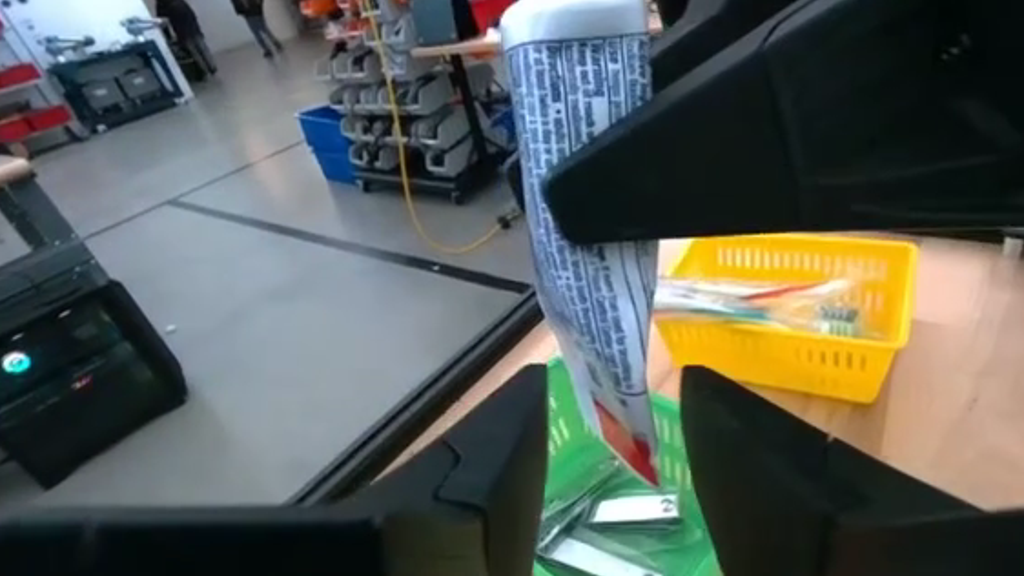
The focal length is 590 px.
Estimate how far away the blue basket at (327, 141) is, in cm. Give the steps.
True span ~ 27.3 cm
Edge pixels: (317, 109), (330, 152)
Apparent span = sqrt((330 - 317)**2 + (152 - 109)**2) = 45 px
Distance = focal length * true span / apparent span = 590 * 27.3 / 45 = 357.9 cm
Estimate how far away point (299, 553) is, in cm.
3.5
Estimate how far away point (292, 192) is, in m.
3.827
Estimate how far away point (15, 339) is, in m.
1.802
